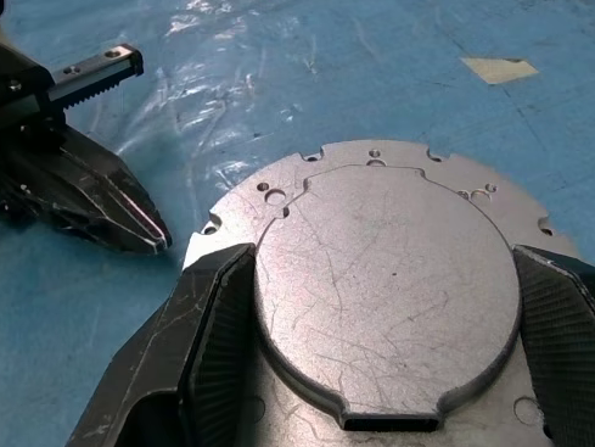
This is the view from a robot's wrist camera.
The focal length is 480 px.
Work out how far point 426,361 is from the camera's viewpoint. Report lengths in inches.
I'd say 3.2 inches.
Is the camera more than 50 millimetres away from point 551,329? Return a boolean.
True
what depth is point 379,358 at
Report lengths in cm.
It's roughly 8.1 centimetres from the lens.
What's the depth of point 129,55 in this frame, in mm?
The depth is 206 millimetres.
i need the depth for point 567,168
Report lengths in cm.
It's roughly 17.4 centimetres from the lens.
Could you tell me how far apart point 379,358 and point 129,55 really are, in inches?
Estimated: 7.0 inches.
